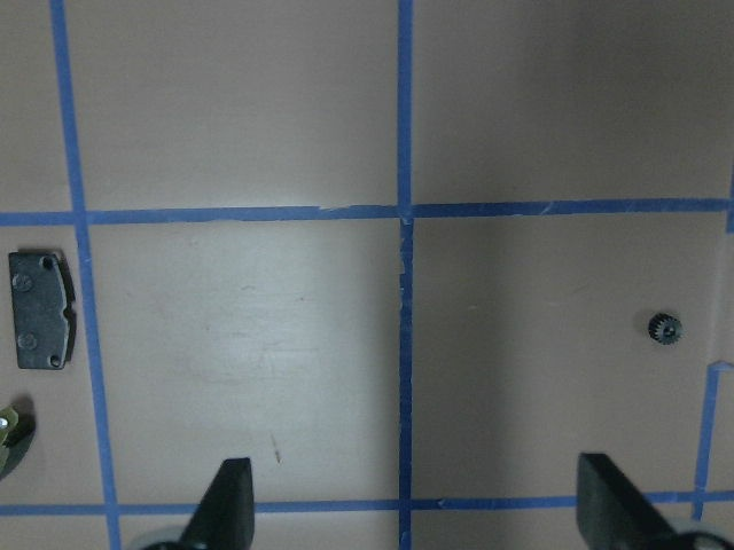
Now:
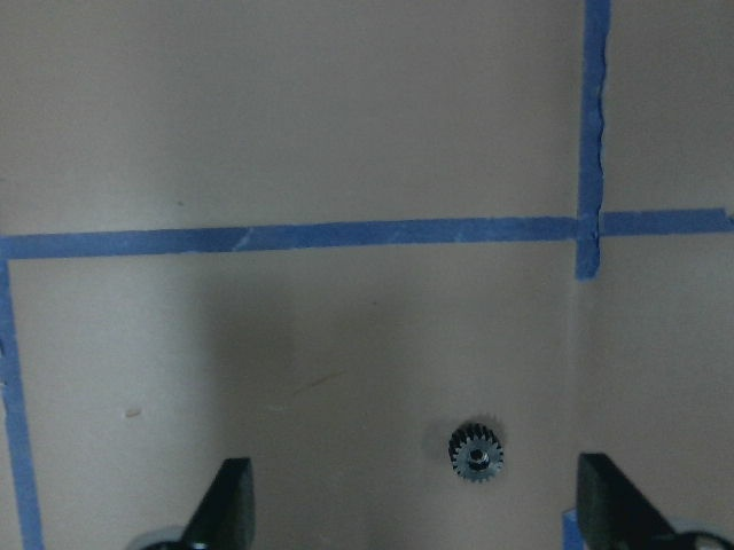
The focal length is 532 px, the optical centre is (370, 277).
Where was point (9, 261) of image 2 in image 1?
[415, 219]
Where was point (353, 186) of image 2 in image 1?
[609, 179]
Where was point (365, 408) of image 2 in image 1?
[604, 304]
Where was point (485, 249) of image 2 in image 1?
[678, 215]
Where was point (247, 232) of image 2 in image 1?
[549, 204]
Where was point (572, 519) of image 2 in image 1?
[714, 369]
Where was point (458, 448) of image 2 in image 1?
[657, 326]
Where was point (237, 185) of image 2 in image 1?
[546, 178]
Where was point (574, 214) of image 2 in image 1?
[727, 197]
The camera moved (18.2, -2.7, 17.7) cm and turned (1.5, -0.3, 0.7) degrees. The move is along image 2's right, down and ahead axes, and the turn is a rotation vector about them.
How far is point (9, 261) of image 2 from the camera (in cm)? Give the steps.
Match in image 1: (415, 219)
Lens distortion: small
With the camera's turn undone = (415, 219) rotated by (-1.5, 0.3, -0.7) degrees = (417, 232)
Shift in x = 417 - 9 = 408 px
Pixels from centre = 417 - 370 = 47 px
Depth = (focal length * move right - pixels from centre * move ahead) / shift = (532 * 18.2 - 47 * 17.7) / 408 = (9682.4 - 831.9) / 408 = 8850.5 / 408 = 21.7 cm
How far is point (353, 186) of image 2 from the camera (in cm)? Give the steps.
Match in image 1: (609, 179)
Lens distortion: small
With the camera's turn undone = (609, 179) rotated by (-1.5, 0.3, -0.7) degrees = (610, 190)
Shift in x = 610 - 353 = 257 px
Pixels from centre = 610 - 370 = 240 px
Depth = (focal length * move right - pixels from centre * move ahead) / shift = (532 * 18.2 - 240 * 17.7) / 257 = (9682.4 - 4248) / 257 = 5434.4 / 257 = 21.1 cm
